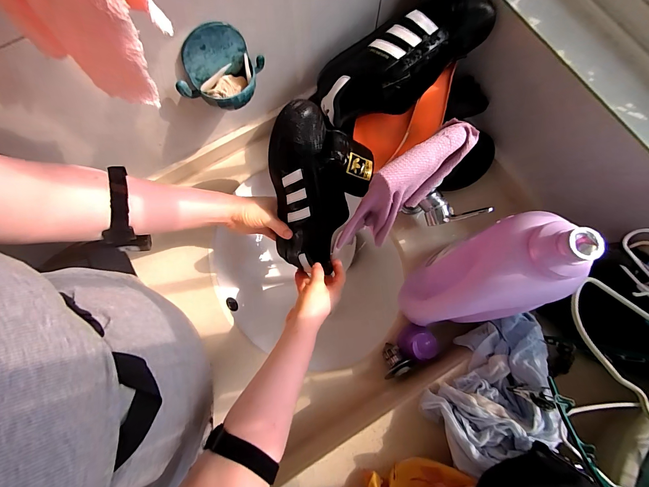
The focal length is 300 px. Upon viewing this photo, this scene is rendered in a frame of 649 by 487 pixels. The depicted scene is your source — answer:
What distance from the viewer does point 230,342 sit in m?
0.557

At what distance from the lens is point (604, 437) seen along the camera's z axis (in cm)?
36.7

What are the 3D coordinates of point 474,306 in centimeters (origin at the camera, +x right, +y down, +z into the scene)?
(17.1, 7.2, 34.2)

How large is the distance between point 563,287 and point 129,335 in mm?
475

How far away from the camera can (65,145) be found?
42.0 cm

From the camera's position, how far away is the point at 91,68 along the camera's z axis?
243mm

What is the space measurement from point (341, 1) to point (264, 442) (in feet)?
2.030

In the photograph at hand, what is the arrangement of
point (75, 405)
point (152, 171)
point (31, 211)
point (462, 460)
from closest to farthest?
point (75, 405) < point (31, 211) < point (462, 460) < point (152, 171)

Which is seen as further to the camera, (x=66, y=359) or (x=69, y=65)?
(x=69, y=65)

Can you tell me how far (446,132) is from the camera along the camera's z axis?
328 millimetres

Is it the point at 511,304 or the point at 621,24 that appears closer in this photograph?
the point at 511,304

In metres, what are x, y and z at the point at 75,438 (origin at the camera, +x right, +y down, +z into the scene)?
(-0.164, 0.128, 0.198)

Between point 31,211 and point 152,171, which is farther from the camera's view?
point 152,171

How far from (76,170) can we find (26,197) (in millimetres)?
67

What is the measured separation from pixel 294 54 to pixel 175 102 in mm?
212

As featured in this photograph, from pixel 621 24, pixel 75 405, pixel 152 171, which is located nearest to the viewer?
pixel 75 405

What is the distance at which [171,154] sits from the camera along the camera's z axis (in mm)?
544

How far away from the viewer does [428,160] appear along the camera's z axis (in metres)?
0.320

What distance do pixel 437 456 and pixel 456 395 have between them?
8.1 cm

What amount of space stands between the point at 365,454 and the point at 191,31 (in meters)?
0.589

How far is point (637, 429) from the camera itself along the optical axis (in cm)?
31.2

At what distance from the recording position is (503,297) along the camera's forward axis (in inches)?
12.75

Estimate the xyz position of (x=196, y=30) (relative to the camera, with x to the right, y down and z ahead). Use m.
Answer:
(-0.160, -0.267, 0.377)
